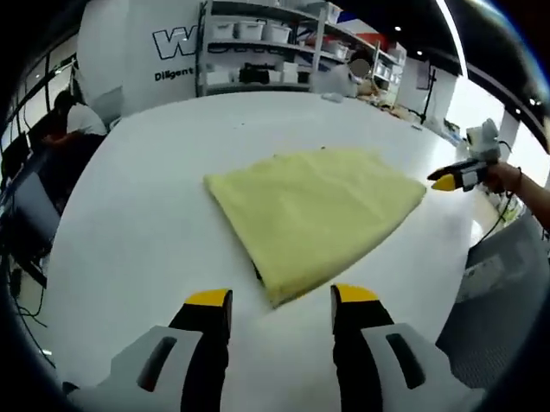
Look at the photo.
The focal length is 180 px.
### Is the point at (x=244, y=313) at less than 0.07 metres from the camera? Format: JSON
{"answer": false}

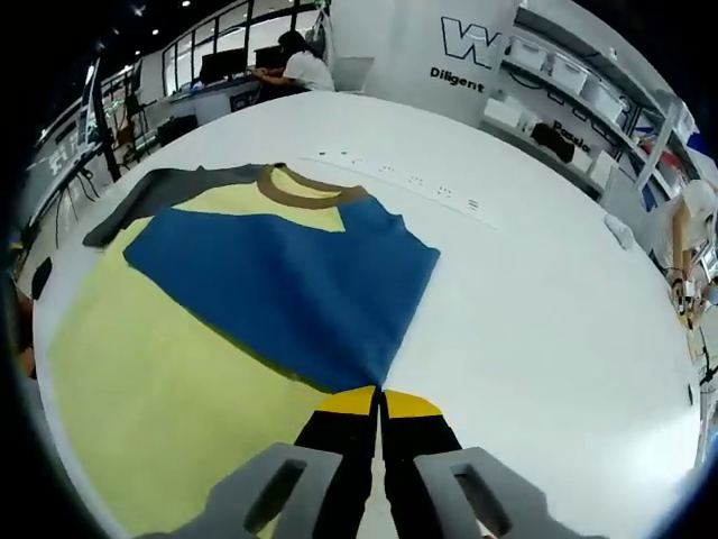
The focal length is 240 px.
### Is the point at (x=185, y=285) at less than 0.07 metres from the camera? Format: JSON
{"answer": false}

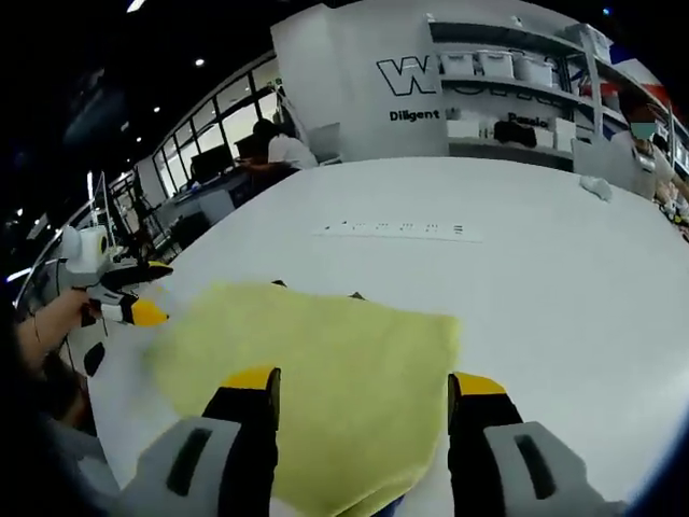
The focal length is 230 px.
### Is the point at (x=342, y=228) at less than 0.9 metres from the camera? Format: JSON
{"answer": true}

